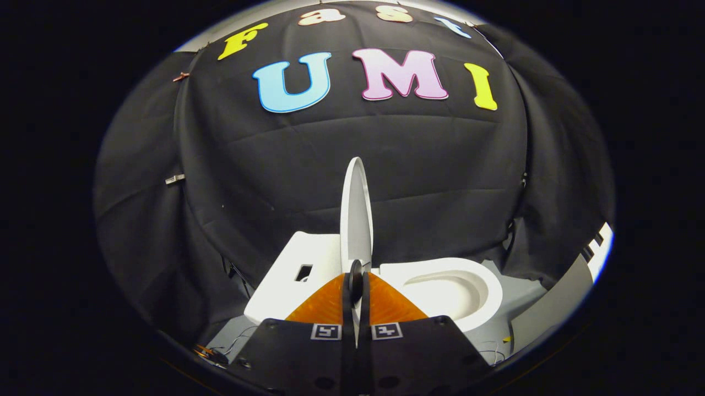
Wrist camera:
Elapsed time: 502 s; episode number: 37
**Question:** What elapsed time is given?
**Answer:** The elapsed time given is 502 s.

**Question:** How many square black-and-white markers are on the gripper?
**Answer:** Two markers

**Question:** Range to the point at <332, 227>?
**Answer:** 82.2 cm

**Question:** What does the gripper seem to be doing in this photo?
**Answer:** It seems to be holding a thin, pale, rounded object upright between its orange fingers, near some white items.

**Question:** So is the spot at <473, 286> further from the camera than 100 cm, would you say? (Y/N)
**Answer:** N

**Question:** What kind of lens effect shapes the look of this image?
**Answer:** It has a strong fisheye look, with a round view surrounded by black corners.

